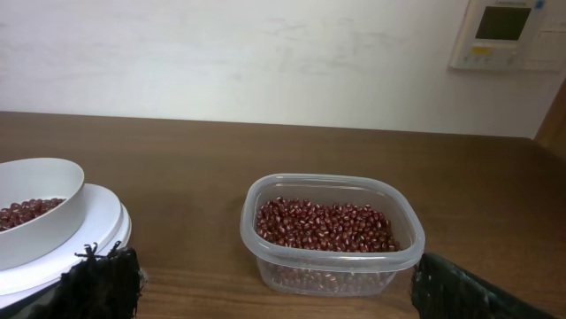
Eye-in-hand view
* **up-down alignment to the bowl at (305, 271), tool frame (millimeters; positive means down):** 113
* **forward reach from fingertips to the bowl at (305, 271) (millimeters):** 107
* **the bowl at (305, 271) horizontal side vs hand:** right
